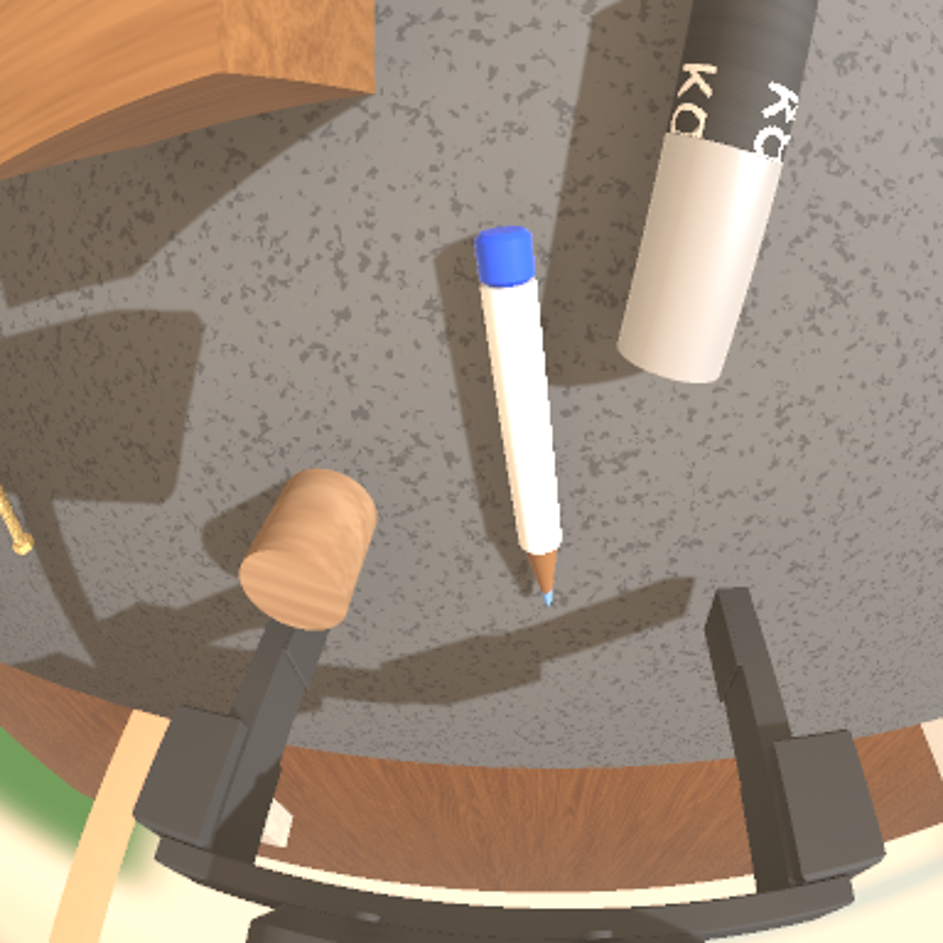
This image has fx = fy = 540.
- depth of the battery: 6 centimetres
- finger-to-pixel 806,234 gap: 10 centimetres
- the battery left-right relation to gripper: Right
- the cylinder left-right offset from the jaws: 4 centimetres left
